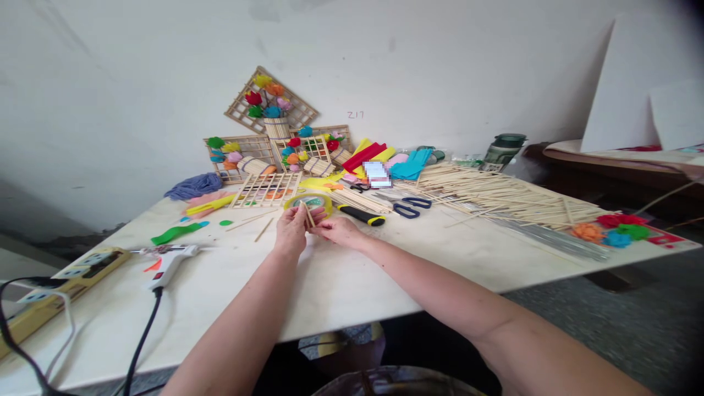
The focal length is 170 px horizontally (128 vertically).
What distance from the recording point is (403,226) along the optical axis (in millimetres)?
403

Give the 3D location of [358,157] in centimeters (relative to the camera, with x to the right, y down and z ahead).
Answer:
(4.8, -19.7, 65.4)

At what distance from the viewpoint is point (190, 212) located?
18.92 inches

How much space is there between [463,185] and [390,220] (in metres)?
0.269

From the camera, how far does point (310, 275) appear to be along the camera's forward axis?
30.4 centimetres

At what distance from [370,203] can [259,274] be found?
0.333 meters

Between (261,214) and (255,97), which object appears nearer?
(261,214)

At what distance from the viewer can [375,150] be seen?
2.291 ft

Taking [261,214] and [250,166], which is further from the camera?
[250,166]

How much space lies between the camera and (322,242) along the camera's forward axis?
1.213 feet

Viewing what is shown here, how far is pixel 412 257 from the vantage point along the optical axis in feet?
0.876

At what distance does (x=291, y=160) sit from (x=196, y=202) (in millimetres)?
342

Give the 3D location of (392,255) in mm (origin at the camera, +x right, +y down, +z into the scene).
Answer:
(74, 125, 275)

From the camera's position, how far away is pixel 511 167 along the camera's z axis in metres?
1.088

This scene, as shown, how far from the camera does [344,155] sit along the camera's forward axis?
69.2cm

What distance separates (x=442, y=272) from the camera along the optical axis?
23.7 centimetres

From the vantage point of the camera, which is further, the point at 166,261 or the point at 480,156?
the point at 480,156

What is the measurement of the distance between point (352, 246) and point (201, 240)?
0.360 metres

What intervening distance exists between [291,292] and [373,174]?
0.491 m

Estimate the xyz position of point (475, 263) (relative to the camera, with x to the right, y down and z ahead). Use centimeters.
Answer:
(23.1, 16.1, 30.8)

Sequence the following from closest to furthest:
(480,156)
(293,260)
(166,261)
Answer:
1. (293,260)
2. (166,261)
3. (480,156)

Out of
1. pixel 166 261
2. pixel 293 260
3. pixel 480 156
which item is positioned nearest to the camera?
pixel 293 260

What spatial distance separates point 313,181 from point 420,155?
1.489 ft
